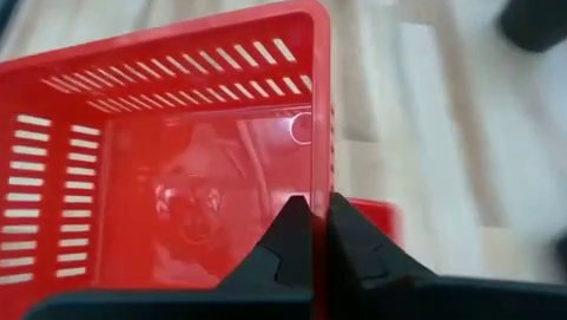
### What is the distance between the camera and pixel (188,184) in mm? A rough figure will do.
Its depth is about 171 millimeters.

### distance from camera to pixel (279,154) in mm? A rough figure will do.
155 millimeters.

### From this vantage point, how far off is pixel (417,45) in mm? A rough figure will do.
It's roughly 478 millimeters from the lens.

### For this image, is the camera closer to pixel (474,58) or not, when compared with pixel (265,91)? (Y/N)
N

### What's the range from the camera to pixel (6,295) in mm? A rough figure will do.
Roughly 155 millimeters.

### How far from the camera would you say pixel (441,110) is in mm? A rough figure will do.
Roughly 438 millimeters from the viewpoint.

### Judging from the image, how far is pixel (188,184) from pixel (474,58) in mm? A rough figure will do.
I'd say 442 millimeters.

